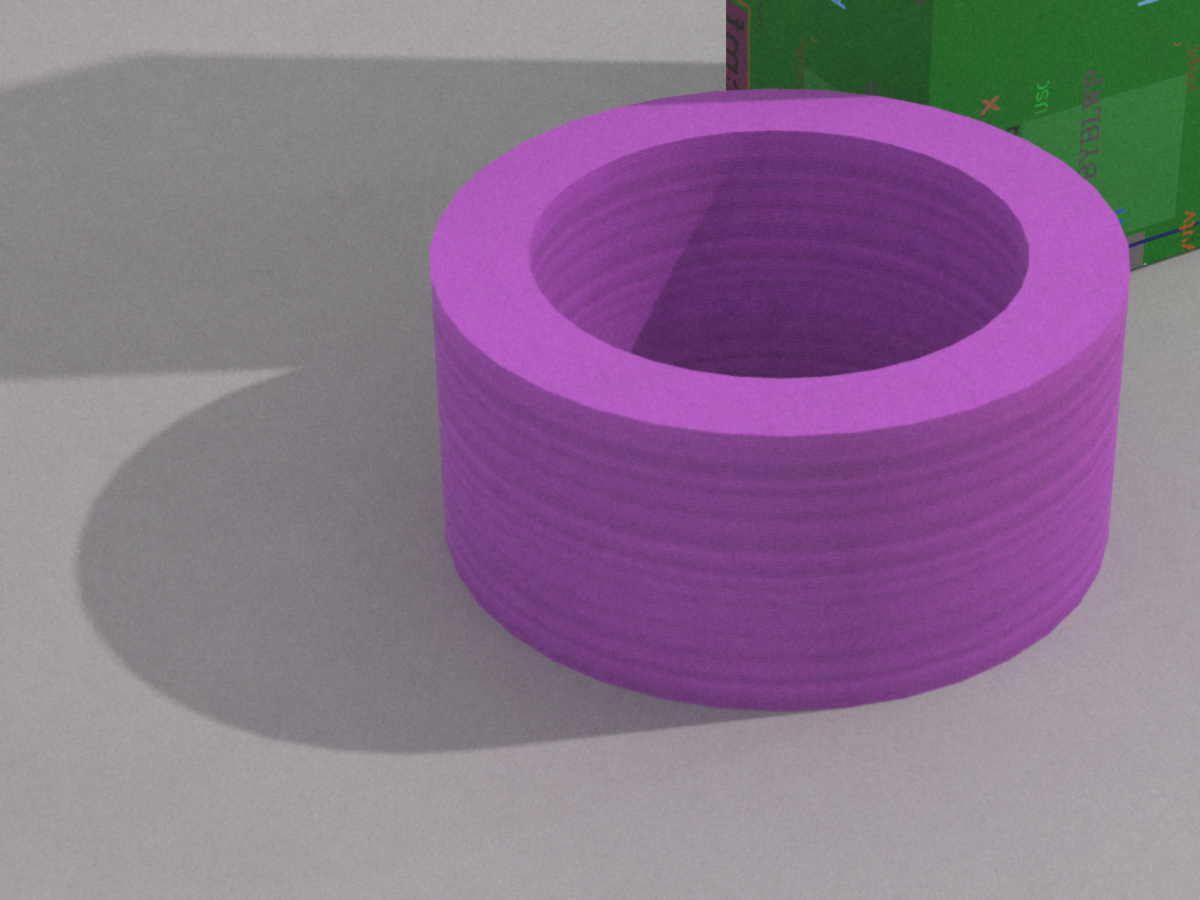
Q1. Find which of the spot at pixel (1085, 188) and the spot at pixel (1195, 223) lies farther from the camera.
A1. The spot at pixel (1195, 223)

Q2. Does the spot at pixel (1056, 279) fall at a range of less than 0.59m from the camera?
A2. Yep

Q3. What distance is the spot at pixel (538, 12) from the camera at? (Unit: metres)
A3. ~0.661m

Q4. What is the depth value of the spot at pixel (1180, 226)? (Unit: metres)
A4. ~0.566m

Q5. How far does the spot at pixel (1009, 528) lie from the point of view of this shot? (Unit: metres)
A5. ~0.456m

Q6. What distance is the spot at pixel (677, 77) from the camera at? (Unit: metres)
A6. ~0.635m

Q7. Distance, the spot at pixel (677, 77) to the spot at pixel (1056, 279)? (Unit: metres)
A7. ~0.180m

